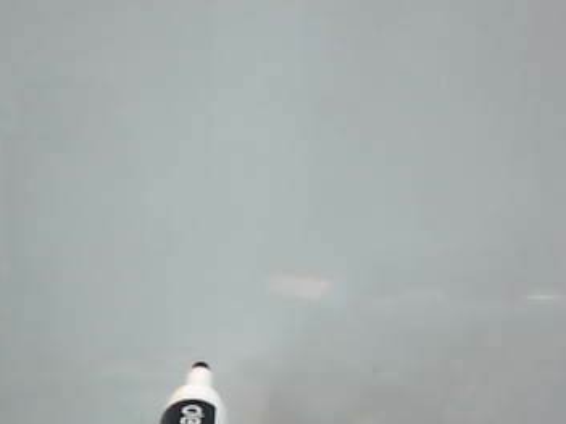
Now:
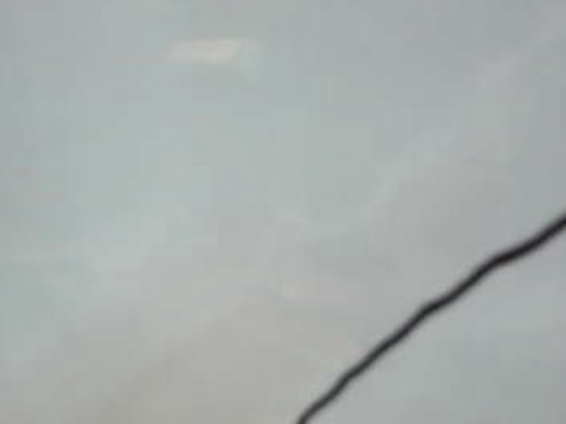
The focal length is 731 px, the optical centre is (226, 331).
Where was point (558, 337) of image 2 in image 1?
out of view
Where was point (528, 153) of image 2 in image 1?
out of view
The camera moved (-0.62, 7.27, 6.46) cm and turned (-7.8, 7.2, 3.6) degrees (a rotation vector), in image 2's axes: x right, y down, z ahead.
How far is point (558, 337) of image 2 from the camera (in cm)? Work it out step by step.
In image 1: out of view, so can't triangulate
Estimated depth ~ 15.2 cm
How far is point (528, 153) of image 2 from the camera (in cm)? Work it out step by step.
In image 1: out of view, so can't triangulate
Estimated depth ~ 14.3 cm
